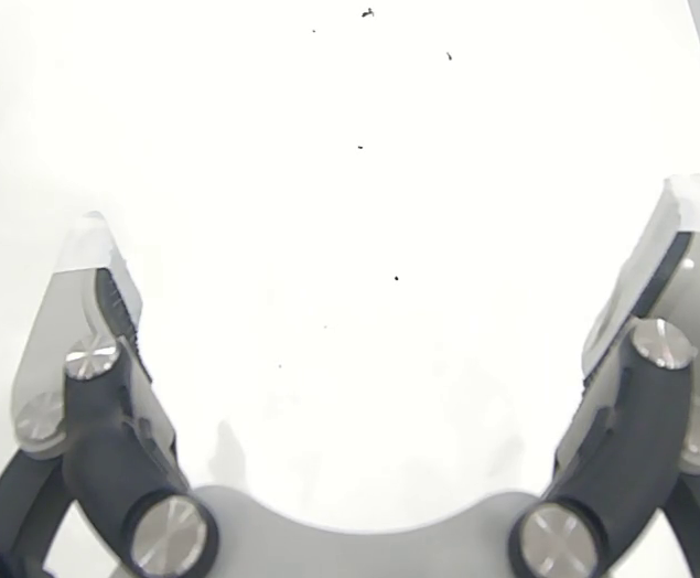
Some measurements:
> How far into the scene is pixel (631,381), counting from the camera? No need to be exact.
It's about 8 cm away.
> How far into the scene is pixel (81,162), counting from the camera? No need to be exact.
It's about 29 cm away.
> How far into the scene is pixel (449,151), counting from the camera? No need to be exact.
It's about 32 cm away.
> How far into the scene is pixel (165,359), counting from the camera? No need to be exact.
It's about 25 cm away.
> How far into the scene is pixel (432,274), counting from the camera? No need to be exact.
It's about 28 cm away.
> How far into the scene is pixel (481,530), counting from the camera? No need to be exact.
It's about 7 cm away.
